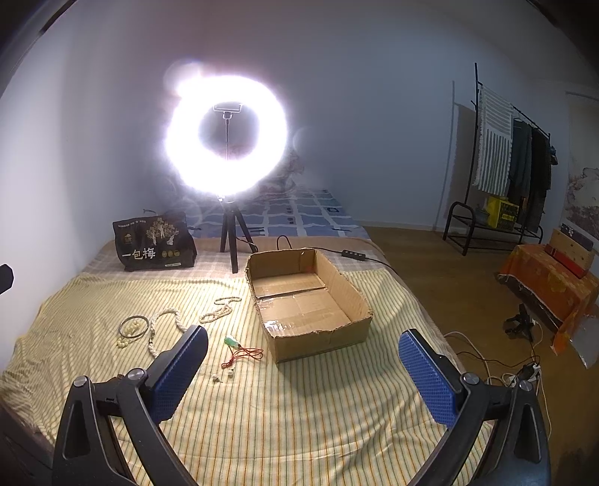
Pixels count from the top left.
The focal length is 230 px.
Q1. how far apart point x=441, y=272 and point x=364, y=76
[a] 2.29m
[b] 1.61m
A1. b

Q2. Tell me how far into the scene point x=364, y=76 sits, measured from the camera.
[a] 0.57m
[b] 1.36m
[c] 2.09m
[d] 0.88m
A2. b

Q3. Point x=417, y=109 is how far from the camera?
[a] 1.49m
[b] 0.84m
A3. a

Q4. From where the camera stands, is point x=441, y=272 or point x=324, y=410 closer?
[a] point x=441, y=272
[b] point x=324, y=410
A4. b

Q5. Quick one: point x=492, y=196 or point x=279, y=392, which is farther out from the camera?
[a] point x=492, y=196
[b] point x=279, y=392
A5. a

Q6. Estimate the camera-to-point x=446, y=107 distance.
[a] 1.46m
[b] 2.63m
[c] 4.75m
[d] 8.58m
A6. a

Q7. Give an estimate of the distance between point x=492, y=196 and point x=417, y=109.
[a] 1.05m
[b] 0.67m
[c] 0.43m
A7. a

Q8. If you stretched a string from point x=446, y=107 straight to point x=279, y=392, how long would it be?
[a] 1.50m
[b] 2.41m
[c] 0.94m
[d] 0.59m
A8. b

